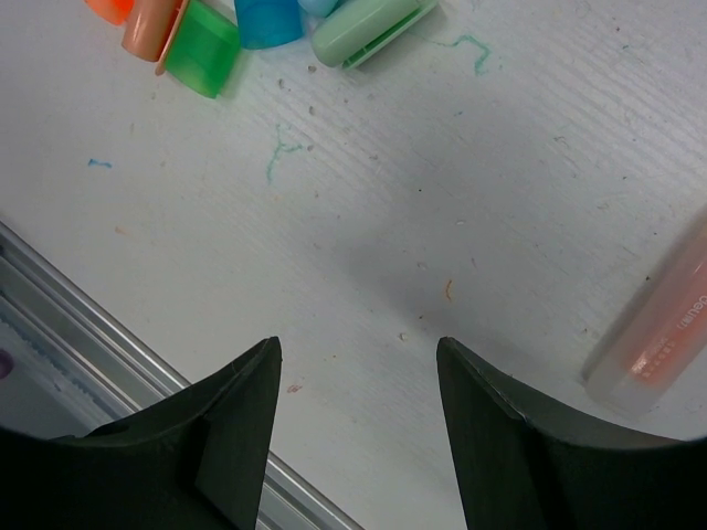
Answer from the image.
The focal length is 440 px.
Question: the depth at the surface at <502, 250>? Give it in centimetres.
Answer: 17.5 cm, roughly.

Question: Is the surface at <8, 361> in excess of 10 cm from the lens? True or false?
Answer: true

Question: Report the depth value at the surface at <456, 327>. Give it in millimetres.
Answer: Its depth is about 191 mm.

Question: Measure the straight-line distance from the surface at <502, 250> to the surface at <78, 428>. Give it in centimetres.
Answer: My estimate is 30.7 cm.

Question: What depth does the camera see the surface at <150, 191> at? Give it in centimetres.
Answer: Looks like 22.4 cm.

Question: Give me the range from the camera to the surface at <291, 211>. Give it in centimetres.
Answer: It's 20.1 cm away.

